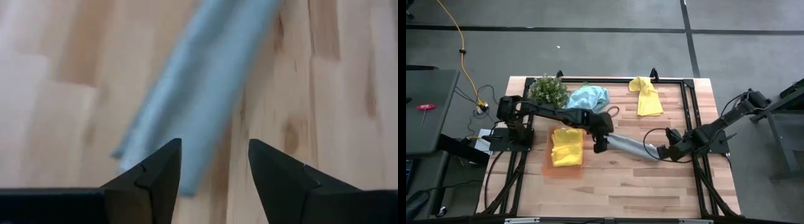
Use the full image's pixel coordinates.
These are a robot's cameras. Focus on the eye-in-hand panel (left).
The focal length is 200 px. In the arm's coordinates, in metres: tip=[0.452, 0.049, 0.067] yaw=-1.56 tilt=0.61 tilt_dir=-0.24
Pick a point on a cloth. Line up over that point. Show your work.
Cloth: pixel (193, 93)
Where the gripper would land: (198, 154)
Error right in the image ≈ -0.005 m
Error up in the image ≈ 0.057 m
Image right, in the arm's axes = (cos(yaw), sin(yaw)) = (cos(-1.56), sin(-1.56)) = (0.011, -1.000)
Image up, in the arm's axes = (-sin(yaw), cos(yaw)) = (1.000, 0.011)
Move = error right × image right + error up × image up = -0.005 × (0.011, -1.000) + 0.057 × (1.000, 0.011) = (0.057, 0.006) m
Target = tip + move = (0.452, 0.049) + (0.057, 0.006) = (0.509, 0.055) m
Length of the move = √(0.057² + 0.006²) = 0.057 m
Lined up already (within 0.02 m)? 0.057 ≥ 0.02, so no
